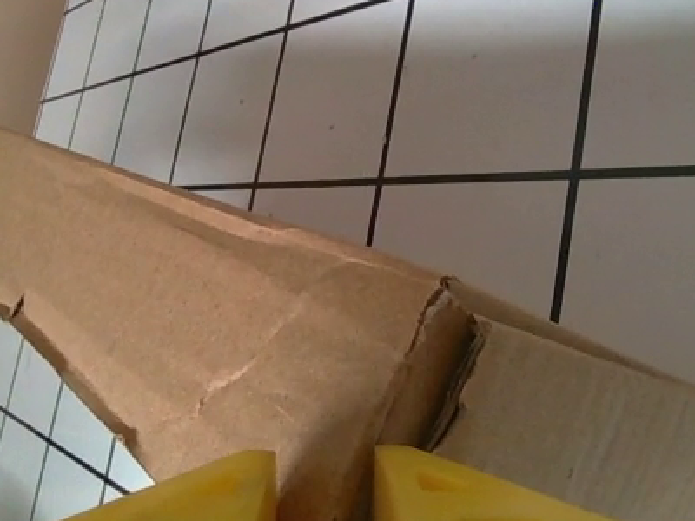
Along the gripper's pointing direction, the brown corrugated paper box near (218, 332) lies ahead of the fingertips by 3.1 cm.
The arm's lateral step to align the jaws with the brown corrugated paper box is 1.8 cm to the left.
